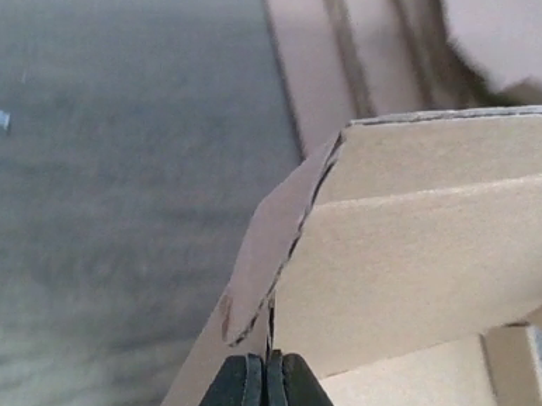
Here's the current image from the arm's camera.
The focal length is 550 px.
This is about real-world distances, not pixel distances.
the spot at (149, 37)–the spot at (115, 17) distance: 2.4 cm
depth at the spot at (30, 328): 25.2 cm
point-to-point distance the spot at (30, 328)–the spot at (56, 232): 4.8 cm
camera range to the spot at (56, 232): 27.3 cm
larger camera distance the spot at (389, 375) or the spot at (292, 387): the spot at (389, 375)
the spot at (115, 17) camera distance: 33.6 cm
